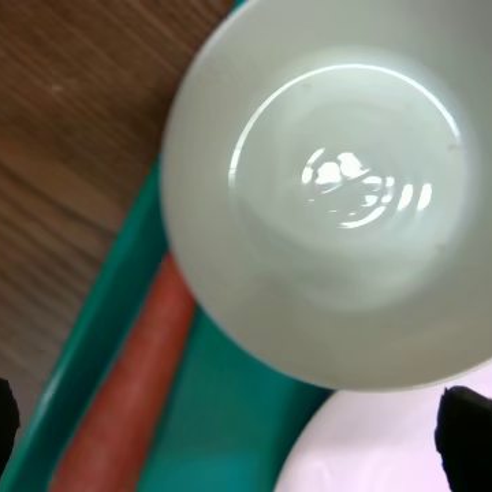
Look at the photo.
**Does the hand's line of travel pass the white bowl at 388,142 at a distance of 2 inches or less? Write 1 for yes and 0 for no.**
0

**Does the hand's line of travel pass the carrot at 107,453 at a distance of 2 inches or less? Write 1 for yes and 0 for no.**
0

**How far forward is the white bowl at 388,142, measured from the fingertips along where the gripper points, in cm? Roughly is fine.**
9

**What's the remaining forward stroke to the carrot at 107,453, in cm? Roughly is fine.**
4

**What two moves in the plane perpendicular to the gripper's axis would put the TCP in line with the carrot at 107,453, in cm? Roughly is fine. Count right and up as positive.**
(-4, -7)

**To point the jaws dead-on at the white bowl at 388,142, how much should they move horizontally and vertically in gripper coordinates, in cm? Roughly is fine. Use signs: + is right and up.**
(6, 4)

